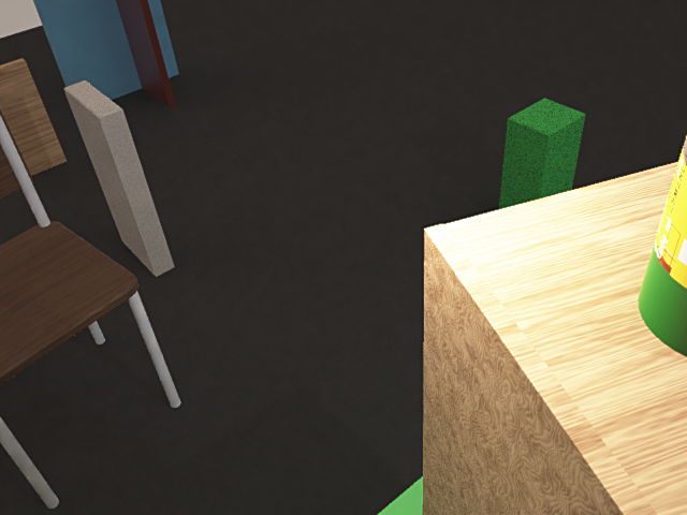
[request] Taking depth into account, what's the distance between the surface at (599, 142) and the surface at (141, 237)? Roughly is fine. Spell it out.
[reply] One hundred eighty-two centimetres.
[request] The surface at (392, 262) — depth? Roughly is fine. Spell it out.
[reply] Two hundred nineteen centimetres.
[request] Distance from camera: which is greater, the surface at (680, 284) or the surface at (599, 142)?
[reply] The surface at (599, 142).
